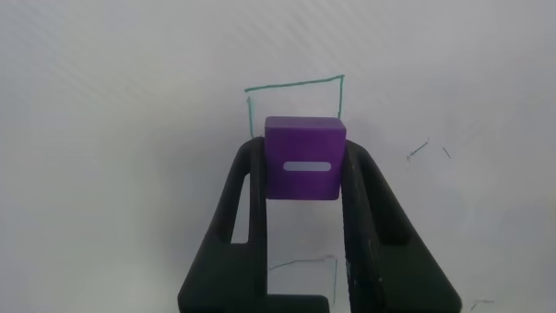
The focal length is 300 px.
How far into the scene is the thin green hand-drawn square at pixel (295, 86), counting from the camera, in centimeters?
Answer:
14.2 centimeters
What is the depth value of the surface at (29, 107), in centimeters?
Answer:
13.6 centimeters
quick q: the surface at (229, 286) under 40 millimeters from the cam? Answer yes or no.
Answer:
no
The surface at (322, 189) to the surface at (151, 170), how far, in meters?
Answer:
0.091 meters
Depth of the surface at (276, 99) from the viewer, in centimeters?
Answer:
14.4 centimeters
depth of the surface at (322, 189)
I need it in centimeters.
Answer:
11.6 centimeters
